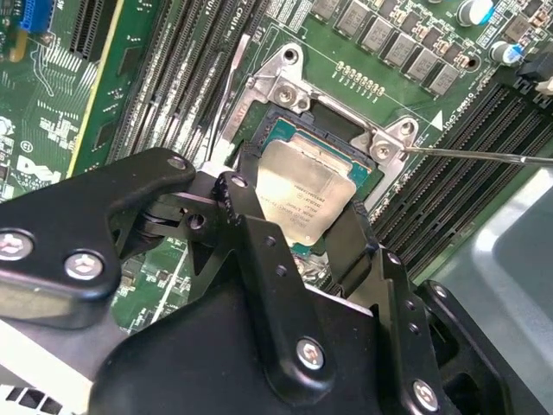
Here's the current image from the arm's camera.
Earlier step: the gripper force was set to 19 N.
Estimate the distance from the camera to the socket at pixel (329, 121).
14.1 cm

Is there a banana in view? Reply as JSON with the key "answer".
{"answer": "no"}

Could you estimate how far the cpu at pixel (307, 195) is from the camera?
15.0 cm

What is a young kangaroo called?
A joey

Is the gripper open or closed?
The gripper is open.

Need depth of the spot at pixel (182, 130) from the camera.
14.3 cm

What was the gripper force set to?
19 N

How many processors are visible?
Just one

